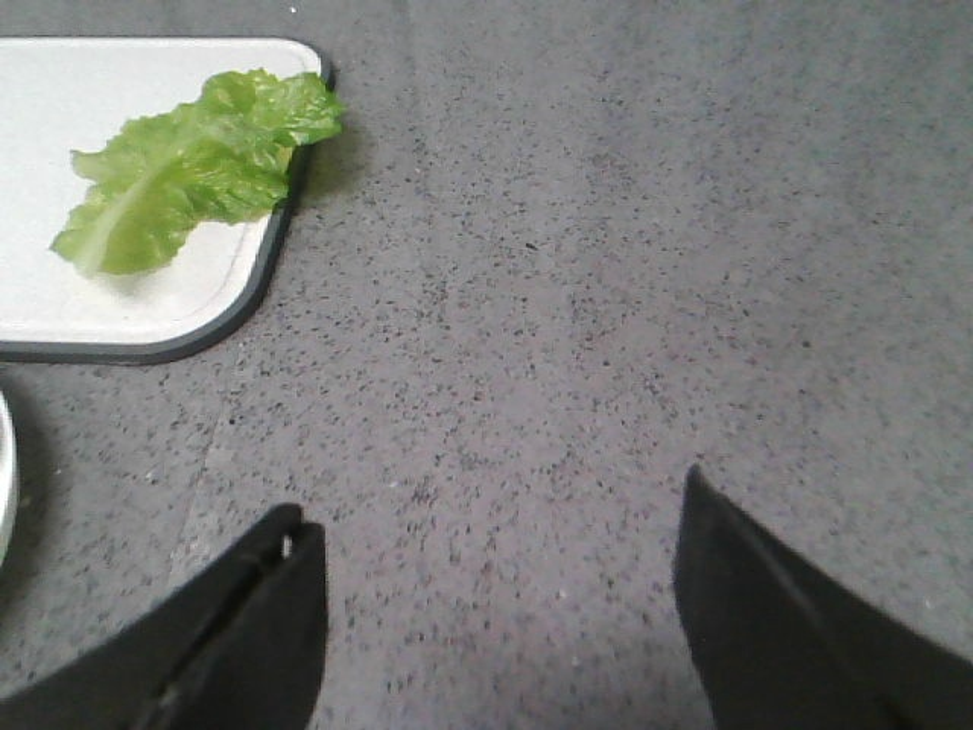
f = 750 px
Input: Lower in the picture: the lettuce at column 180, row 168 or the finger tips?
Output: the finger tips
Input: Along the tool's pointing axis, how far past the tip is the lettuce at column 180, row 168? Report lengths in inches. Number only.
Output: 10.6
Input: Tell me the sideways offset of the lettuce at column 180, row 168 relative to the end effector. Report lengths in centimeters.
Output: left: 15.0
